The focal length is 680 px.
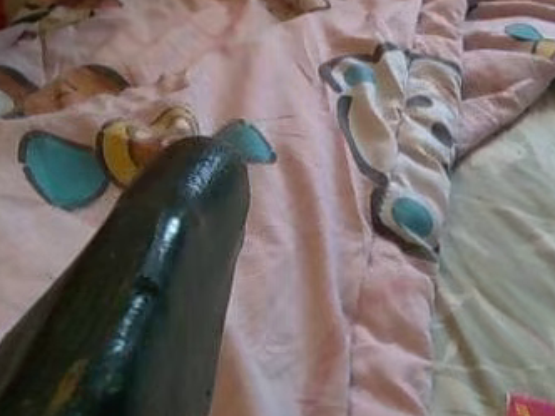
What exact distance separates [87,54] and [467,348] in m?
0.383

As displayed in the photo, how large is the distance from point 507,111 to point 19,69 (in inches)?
15.67

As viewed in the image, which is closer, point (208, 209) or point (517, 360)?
point (208, 209)

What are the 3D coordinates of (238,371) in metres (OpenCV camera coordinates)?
(-0.016, 0.071, 0.305)

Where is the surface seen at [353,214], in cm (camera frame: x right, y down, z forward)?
(4.7, 0.4, 41.0)

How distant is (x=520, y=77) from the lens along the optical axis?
1.880 ft

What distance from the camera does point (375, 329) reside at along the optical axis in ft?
1.187

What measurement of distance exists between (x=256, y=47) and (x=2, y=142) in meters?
0.207

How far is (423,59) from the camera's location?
545 millimetres

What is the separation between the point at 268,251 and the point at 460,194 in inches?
7.04

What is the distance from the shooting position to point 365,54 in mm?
531

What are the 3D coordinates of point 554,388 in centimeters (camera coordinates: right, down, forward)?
(14.7, 9.7, 35.0)

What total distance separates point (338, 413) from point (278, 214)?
117mm

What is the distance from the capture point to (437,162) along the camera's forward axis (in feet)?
1.484

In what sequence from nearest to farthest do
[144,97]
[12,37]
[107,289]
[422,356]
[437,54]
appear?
[107,289] → [422,356] → [144,97] → [437,54] → [12,37]

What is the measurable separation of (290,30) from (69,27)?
0.197 meters

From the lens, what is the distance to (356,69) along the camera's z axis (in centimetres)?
51.3

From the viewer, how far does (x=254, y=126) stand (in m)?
0.440

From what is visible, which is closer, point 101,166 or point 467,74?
point 101,166

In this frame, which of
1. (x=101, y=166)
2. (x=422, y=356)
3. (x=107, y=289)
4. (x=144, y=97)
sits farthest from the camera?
(x=144, y=97)

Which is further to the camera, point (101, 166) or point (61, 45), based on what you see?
point (61, 45)

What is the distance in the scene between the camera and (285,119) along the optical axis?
45.1cm

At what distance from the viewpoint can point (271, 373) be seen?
12.52 inches
